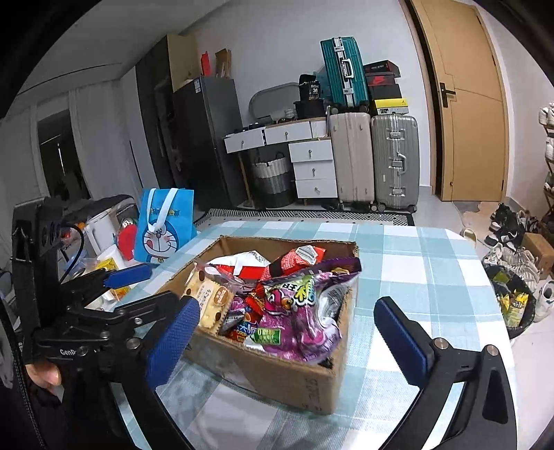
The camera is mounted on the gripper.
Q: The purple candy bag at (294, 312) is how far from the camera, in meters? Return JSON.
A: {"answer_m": 0.152}
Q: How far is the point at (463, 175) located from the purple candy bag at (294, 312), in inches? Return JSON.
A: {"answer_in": 93.0}
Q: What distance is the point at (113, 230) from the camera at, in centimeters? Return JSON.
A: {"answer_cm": 82.3}
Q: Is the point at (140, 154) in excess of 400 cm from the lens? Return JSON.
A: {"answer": false}
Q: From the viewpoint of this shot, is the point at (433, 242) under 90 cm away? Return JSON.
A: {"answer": true}
